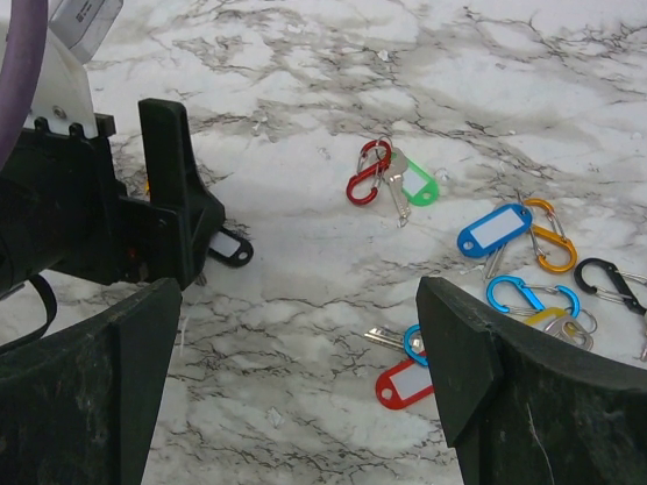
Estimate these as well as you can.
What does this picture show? Several sets of keys with colourful tags and carabiner clips lie on a marbled surface, with dark gripper fingers in the foreground and part of a robot on the left.
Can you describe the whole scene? A white surface with grey marble-like veining holds several keys with tags and carabiner clips in colours such as red, green, blue, orange and black, mostly on the right side. Two dark gripper fingers reach in from the bottom corners. On the left, another black gripper-like mechanism with white parts and a purple tube or cable is over a black key tag.
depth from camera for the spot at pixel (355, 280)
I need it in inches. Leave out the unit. 11.5
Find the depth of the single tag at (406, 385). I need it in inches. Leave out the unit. 10.3
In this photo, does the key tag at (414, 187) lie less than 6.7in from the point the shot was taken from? no
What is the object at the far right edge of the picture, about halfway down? It is a black carabiner clip.
